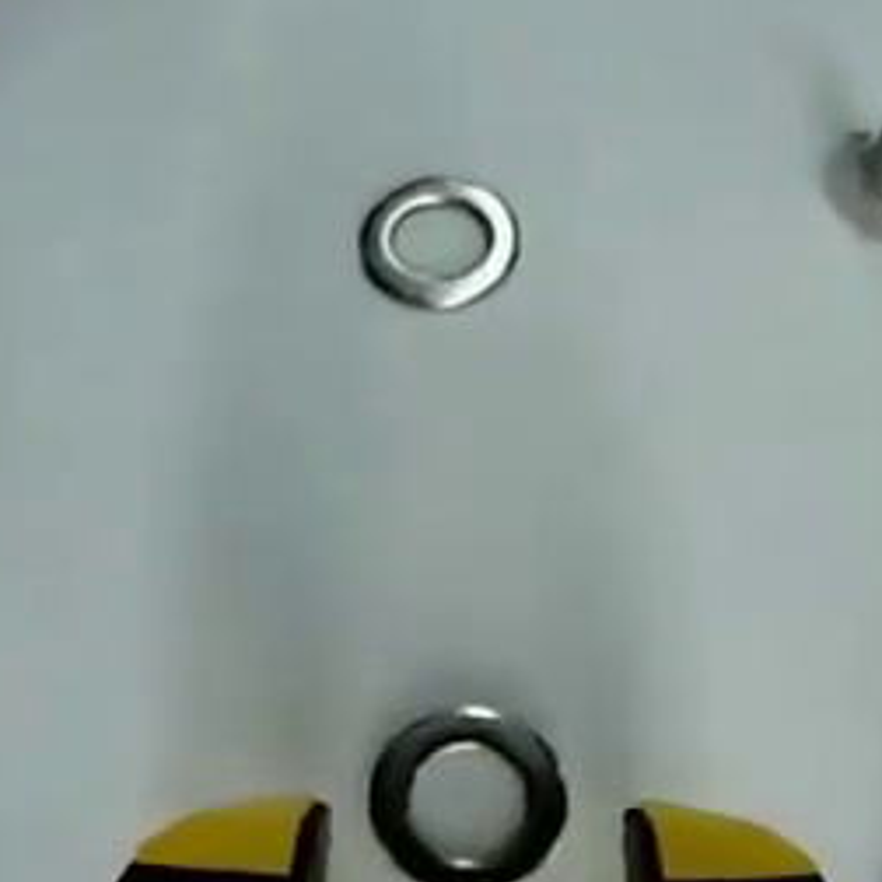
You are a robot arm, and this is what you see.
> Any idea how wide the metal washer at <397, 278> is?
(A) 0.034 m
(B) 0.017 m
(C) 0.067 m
A
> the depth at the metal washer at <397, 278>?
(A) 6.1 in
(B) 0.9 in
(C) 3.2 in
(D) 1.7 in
A
